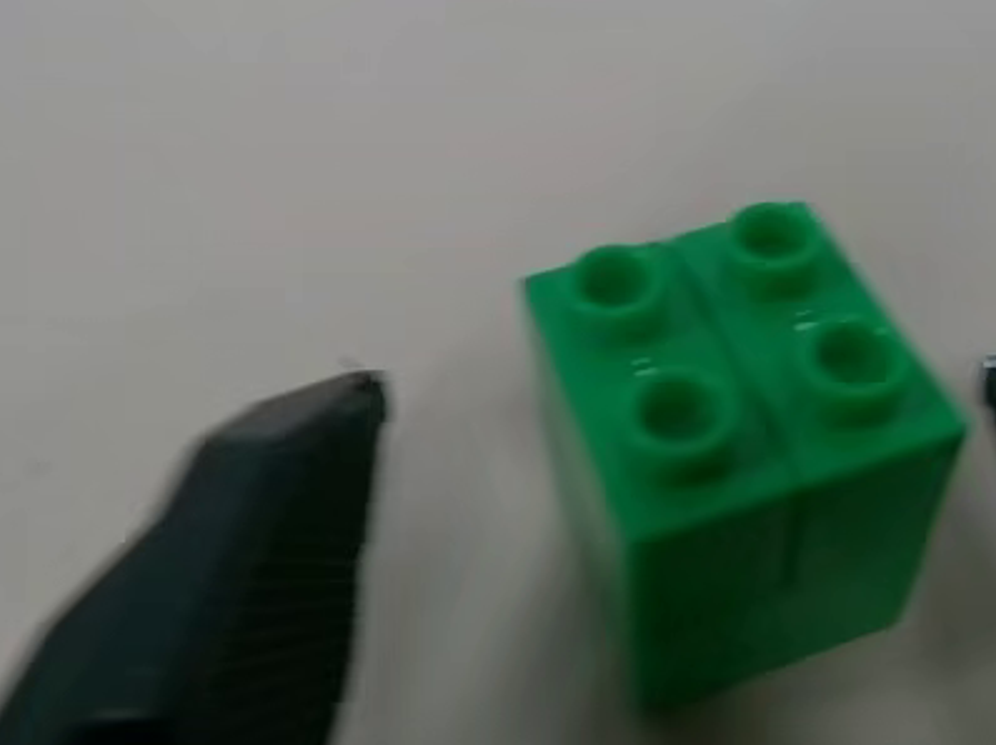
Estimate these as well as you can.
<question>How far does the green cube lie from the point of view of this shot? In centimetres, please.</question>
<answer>I'd say 8.6 centimeters.</answer>
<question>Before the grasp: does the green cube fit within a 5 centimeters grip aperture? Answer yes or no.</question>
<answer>yes</answer>
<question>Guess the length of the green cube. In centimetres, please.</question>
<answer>close to 4.7 centimeters</answer>
